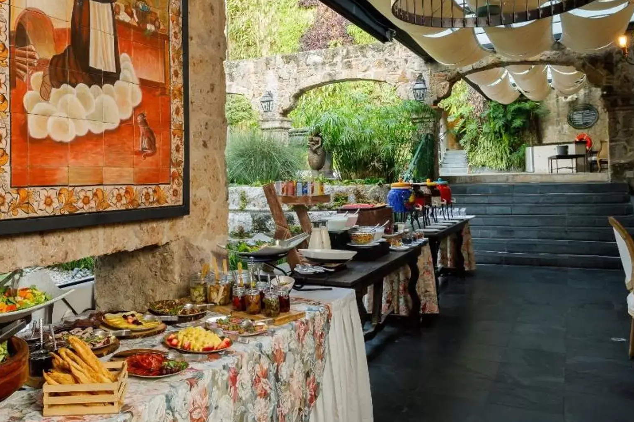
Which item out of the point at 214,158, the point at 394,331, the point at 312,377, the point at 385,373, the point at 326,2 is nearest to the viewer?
the point at 312,377

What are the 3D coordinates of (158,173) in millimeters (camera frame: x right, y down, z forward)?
(-710, -167, 2355)

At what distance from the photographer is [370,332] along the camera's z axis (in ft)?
15.1

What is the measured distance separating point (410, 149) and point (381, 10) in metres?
4.70

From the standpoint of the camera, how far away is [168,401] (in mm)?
1481

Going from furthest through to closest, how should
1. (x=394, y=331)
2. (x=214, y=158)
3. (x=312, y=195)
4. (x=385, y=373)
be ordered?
(x=312, y=195)
(x=394, y=331)
(x=385, y=373)
(x=214, y=158)

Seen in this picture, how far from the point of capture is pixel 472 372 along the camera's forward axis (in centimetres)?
389

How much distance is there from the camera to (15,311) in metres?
1.32

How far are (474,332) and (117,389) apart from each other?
3907mm

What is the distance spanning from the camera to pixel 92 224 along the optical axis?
2.01 m

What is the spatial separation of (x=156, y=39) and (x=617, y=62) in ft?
34.3

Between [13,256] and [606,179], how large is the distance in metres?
12.9

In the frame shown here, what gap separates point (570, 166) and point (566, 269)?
10.3 metres

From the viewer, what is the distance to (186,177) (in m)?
2.55

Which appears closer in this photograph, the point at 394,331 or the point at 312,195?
the point at 394,331

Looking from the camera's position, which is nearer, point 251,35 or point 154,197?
point 154,197

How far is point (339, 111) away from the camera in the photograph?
11.0m

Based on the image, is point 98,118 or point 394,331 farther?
point 394,331

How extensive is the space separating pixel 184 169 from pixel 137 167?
34 centimetres

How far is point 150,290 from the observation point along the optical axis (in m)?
2.58

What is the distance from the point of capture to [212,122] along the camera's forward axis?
2.79 metres

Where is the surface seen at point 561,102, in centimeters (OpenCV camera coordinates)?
(724, -335, 1743)

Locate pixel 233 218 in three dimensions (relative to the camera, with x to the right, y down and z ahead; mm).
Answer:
(-1332, 96, 8410)
